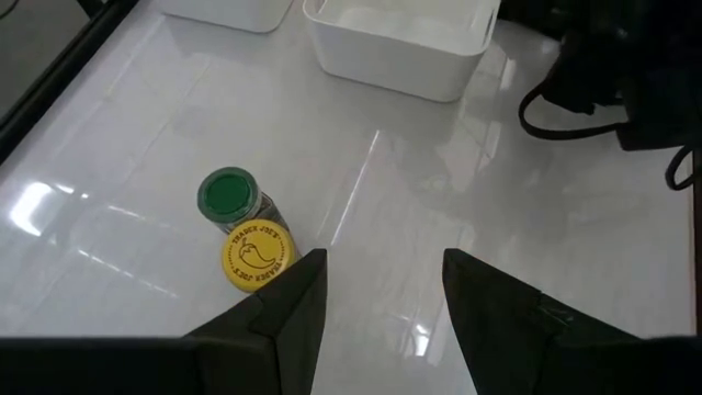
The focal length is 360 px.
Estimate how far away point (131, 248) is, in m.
0.354
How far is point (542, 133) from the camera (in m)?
0.390
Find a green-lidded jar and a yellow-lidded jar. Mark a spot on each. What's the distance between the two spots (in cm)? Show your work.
Green-lidded jar: pixel (233, 201), depth ≈ 25.3 cm
Yellow-lidded jar: pixel (259, 251), depth ≈ 23.6 cm
Difference in the image plane ≈ 4.1 cm
Depth difference = 25.3 - 23.6 = 1.7 cm
Distance = √(difference in the image plane² + depth difference²) = √(4.1² + 1.7²) = 4.4 cm
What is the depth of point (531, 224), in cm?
35.4
